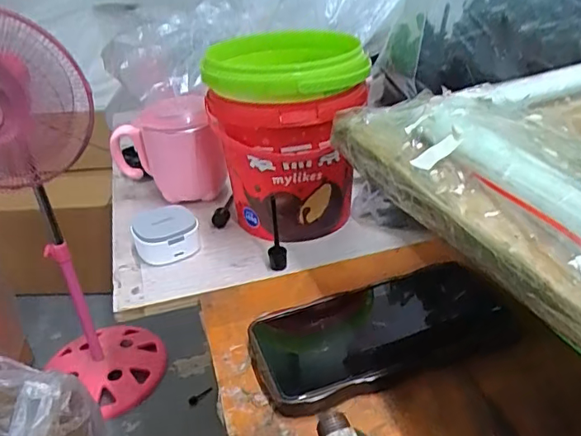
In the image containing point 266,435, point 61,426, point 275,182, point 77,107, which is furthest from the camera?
point 77,107

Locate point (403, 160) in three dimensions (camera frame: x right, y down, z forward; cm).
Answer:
(5.8, -2.9, 27.3)

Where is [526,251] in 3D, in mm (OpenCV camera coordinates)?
(87, 12, 196)

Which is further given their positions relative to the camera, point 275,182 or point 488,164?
point 275,182

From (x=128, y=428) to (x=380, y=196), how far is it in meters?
0.954

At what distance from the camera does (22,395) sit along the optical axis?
65.3 centimetres

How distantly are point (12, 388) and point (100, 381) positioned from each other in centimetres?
60.9

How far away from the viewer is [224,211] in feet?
1.604

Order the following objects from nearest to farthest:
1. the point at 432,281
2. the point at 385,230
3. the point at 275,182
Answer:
the point at 275,182 < the point at 385,230 < the point at 432,281

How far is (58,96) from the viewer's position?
98.6 centimetres

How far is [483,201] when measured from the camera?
0.227m

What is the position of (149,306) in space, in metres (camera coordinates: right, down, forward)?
(-0.108, 0.068, 0.407)

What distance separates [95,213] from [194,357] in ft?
1.520

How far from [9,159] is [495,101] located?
889 millimetres

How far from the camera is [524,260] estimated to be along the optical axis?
0.193 m

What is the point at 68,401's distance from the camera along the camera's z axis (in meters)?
0.648

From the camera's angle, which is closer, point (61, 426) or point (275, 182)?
point (275, 182)

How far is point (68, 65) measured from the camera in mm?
888

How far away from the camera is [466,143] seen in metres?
0.255

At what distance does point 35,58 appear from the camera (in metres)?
0.857

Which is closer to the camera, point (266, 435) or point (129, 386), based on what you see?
point (266, 435)

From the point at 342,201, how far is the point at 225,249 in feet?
0.362

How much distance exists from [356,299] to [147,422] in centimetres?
86.3
